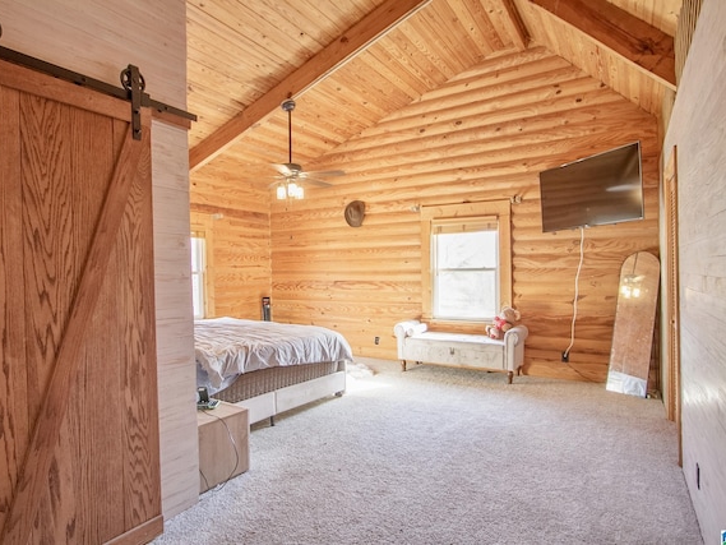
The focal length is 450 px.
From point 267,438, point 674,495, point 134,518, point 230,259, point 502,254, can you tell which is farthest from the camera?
point 230,259

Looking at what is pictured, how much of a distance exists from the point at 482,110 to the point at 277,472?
15.4ft

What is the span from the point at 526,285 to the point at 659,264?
52.2 inches

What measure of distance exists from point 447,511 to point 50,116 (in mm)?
2633

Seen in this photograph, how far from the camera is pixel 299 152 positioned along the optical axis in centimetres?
662

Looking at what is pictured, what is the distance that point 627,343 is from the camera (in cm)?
460

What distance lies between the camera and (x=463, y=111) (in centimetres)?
565

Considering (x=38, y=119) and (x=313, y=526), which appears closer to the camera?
(x=38, y=119)

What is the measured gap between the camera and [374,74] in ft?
17.4

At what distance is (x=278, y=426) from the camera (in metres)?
3.67

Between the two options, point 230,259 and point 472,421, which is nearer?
point 472,421

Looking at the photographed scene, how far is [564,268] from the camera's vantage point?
202 inches

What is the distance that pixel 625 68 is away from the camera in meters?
4.04

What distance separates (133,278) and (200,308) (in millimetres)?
4474

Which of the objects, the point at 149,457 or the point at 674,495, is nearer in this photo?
the point at 149,457

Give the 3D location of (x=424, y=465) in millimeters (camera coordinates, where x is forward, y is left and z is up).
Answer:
(2942, -399, -1264)

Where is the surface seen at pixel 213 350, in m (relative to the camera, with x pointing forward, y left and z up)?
(3.35, 1.13, -0.59)

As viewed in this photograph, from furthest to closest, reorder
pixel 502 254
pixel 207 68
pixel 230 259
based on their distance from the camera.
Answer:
pixel 230 259
pixel 502 254
pixel 207 68

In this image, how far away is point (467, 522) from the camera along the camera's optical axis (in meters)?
2.28

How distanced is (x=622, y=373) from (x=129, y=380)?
4.52m

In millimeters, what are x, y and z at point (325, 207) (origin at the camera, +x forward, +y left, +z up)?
(6873, 577, 1004)

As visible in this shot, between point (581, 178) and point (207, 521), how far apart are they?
4.48 metres

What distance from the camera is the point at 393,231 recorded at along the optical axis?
6.31 metres
